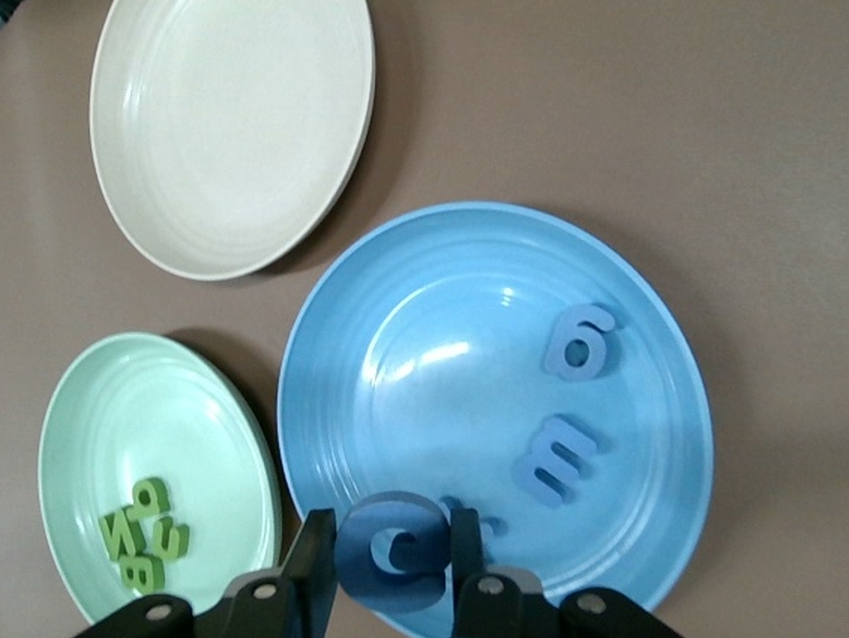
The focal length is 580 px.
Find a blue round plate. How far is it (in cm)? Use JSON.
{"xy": [425, 388], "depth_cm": 27.6}
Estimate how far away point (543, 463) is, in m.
0.248
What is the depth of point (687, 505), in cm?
21.8
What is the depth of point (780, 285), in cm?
21.8
